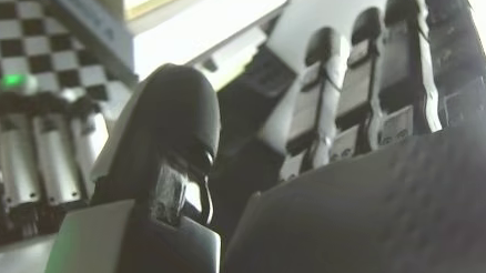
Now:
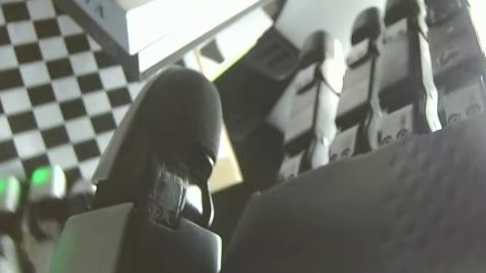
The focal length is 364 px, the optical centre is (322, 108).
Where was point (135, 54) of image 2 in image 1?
[139, 74]
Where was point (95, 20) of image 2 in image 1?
[105, 42]
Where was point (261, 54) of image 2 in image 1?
[254, 72]
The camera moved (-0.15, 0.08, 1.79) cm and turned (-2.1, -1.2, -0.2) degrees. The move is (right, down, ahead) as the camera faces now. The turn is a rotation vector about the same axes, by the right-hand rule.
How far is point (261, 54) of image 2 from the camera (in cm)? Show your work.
Match in image 1: (254, 72)
Lens distortion: small
Without the rotation = (254, 72) rotated by (2.1, 1.2, 0.2) degrees = (262, 58)
Parallax in y = 58 − 54 = 4 px, too small to triangulate
Estimated depth ≈ 50.7 cm
